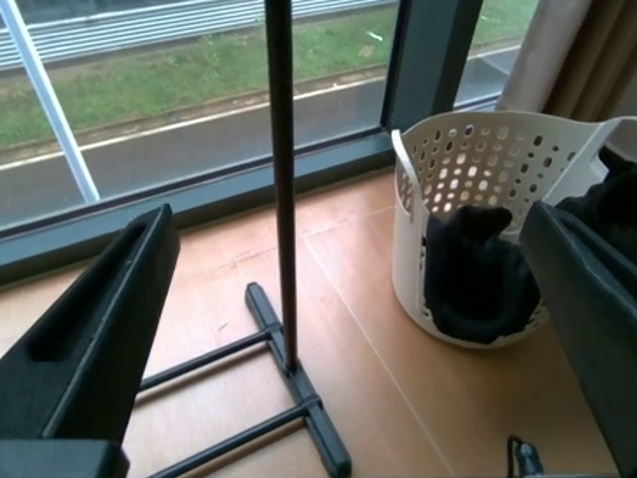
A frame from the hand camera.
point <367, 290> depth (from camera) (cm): 91.3
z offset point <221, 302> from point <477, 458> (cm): 16.3
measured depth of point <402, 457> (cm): 70.6
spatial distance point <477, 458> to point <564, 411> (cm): 17.3
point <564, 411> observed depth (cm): 75.4
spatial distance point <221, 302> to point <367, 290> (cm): 28.1
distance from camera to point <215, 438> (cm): 71.0
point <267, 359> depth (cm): 80.0
